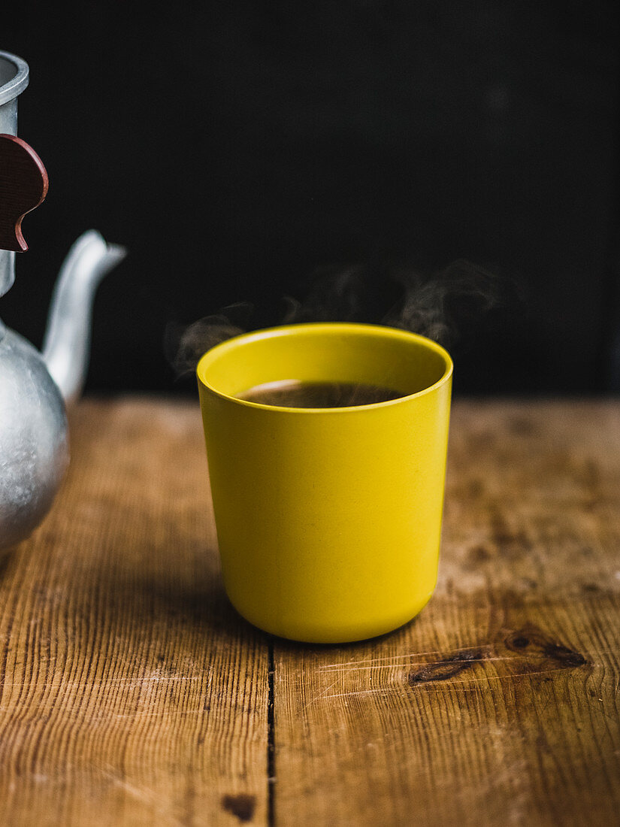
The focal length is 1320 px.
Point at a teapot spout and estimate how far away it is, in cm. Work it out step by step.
Pixel: (76, 311)
Edges: (65, 402), (94, 230)
Apparent size = √((94 - 65)² + (402 - 230)²) = 174 px
Physical size ≈ 6.5 cm
Distance from the camera = focal length × physical size / apparent size = 1320 × 6.5 / 174 = 49.3 cm
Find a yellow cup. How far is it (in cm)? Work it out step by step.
Pixel: (328, 480)
Edges: (325, 325), (331, 641)
Apparent size = √((331 - 325)² + (641 - 325)²) = 316 px
Physical size ≈ 9.8 cm
Distance from the camera = focal length × physical size / apparent size = 1320 × 9.8 / 316 = 40.9 cm
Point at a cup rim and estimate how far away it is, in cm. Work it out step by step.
Pixel: (325, 329)
Edges: (198, 362), (449, 356)
Apparent size = √((449 - 198)² + (362 - 356)²) = 251 px
Physical size ≈ 8.4 cm
Distance from the camera = focal length × physical size / apparent size = 1320 × 8.4 / 251 = 44.2 cm
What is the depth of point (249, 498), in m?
0.405
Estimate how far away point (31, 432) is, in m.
0.428
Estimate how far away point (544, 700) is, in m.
0.403
